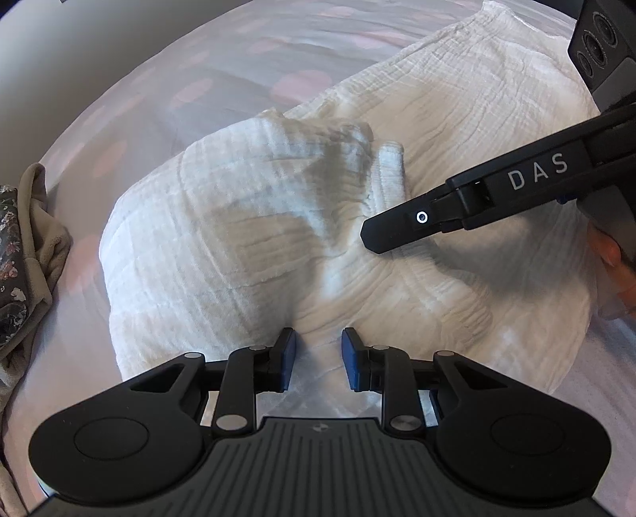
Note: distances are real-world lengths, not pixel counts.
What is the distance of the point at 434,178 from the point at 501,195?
124 mm

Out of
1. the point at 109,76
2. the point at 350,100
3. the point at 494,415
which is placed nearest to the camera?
the point at 494,415

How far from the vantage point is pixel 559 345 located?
0.132 metres

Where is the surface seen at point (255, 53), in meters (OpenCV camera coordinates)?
(-0.100, -0.331, 0.366)

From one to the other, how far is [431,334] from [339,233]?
71 mm

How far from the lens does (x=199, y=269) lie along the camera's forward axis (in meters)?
0.128

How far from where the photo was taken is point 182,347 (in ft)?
0.429

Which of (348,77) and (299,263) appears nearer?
(299,263)

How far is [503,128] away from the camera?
0.677 ft

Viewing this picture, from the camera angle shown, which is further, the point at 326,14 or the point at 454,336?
the point at 326,14

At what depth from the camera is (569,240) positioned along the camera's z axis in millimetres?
148

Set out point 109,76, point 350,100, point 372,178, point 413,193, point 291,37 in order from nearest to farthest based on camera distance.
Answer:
point 372,178
point 413,193
point 350,100
point 291,37
point 109,76

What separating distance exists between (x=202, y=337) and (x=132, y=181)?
9.93 inches

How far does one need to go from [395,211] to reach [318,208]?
0.038 meters

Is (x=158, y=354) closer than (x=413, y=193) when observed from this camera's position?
Yes

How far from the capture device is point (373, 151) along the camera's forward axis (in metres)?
0.156

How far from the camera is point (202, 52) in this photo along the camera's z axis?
1.466 ft

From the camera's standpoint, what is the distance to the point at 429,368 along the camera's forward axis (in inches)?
3.50

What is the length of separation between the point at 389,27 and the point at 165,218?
428mm

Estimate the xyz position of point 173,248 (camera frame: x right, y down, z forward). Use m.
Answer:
(-0.069, -0.009, 0.128)

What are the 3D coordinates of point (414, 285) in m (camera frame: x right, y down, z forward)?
(0.050, 0.010, 0.151)

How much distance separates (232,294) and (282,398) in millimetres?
67

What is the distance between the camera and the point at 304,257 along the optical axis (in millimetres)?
148
